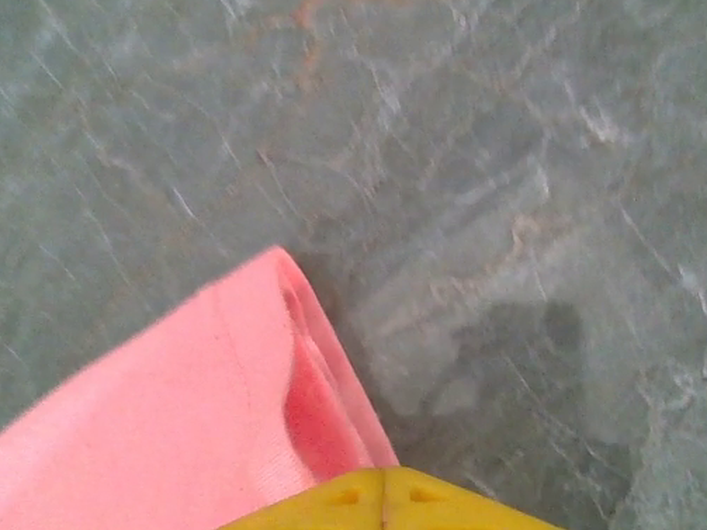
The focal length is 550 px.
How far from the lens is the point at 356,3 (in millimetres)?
144

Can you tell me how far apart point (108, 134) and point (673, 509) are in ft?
0.55

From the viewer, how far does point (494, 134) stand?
129 millimetres

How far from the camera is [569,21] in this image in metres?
0.13

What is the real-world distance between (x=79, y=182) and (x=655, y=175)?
150 mm

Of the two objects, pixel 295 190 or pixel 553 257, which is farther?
pixel 295 190

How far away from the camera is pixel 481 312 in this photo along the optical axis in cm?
12.3

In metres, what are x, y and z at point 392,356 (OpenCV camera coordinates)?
(0.009, 0.021, 0.127)

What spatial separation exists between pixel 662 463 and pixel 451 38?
4.25 inches

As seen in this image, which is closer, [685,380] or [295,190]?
[685,380]

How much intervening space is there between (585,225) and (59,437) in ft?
0.46

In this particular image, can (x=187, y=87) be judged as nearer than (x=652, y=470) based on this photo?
No

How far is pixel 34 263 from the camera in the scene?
16.0 cm

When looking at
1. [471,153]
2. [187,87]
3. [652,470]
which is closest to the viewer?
[652,470]

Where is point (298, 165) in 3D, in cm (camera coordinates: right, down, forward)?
(-1.4, -2.5, 14.2)

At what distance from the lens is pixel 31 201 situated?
0.16m

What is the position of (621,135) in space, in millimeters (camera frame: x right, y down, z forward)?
(60, -29, 121)

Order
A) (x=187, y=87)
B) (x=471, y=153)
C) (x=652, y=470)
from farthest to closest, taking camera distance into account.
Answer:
(x=187, y=87) → (x=471, y=153) → (x=652, y=470)

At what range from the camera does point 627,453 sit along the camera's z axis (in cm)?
11.0

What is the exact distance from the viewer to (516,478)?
0.12 meters

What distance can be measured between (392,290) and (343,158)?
0.117ft

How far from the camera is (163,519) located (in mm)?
132

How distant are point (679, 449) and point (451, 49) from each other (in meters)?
0.10
